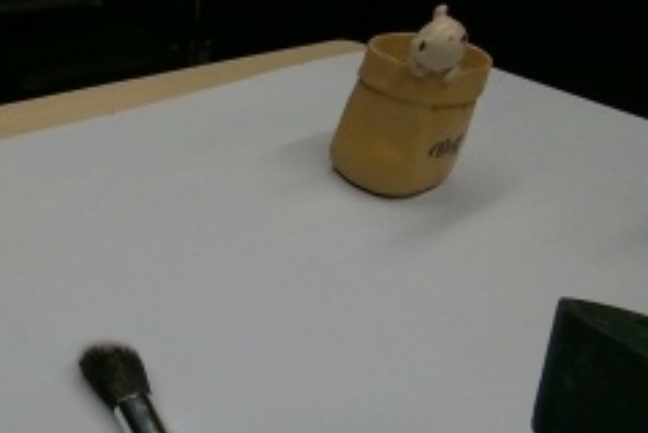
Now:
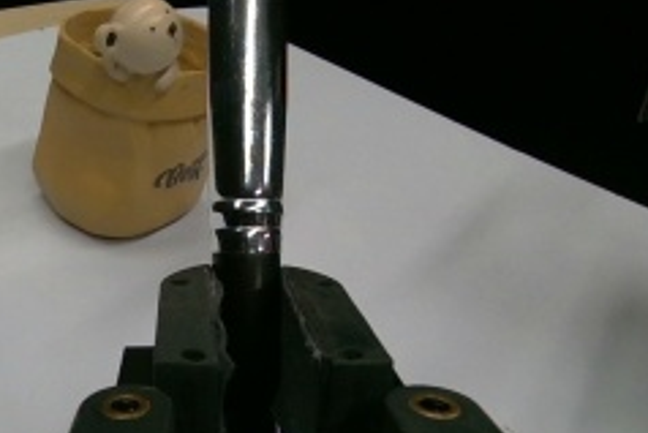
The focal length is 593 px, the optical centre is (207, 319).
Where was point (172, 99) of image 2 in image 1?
[452, 89]
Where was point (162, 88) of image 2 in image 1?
[447, 81]
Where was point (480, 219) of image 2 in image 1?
out of view
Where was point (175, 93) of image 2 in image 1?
[455, 85]
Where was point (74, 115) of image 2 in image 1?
[376, 104]
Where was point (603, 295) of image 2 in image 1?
out of view
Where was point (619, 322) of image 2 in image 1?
out of view
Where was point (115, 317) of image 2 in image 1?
[403, 242]
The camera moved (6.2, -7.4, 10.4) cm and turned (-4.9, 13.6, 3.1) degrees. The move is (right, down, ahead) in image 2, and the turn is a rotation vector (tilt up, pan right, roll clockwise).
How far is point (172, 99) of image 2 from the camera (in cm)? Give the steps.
Same point in image 1: (452, 89)
Lens distortion: small
Corrected for the turn = (452, 89) rotated by (4.9, -13.6, -3.1) degrees = (292, 36)
Shift in x = 292 - 172 = 120 px
Pixels from centre = 292 - 207 = 85 px
Depth = (focal length * move right - pixels from centre * move ahead) / shift = (593 * 6.2 - 85 * 10.4) / 120 = (3676.6 - 884) / 120 = 2792.6 / 120 = 23.3 cm
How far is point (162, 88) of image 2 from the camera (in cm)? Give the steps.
Same point in image 1: (447, 81)
Lens distortion: small
Corrected for the turn = (447, 81) rotated by (4.9, -13.6, -3.1) degrees = (287, 28)
Shift in x = 287 - 162 = 125 px
Pixels from centre = 287 - 207 = 80 px
Depth = (focal length * move right - pixels from centre * move ahead) / shift = (593 * 6.2 - 80 * 10.4) / 125 = (3676.6 - 832) / 125 = 2844.6 / 125 = 22.8 cm
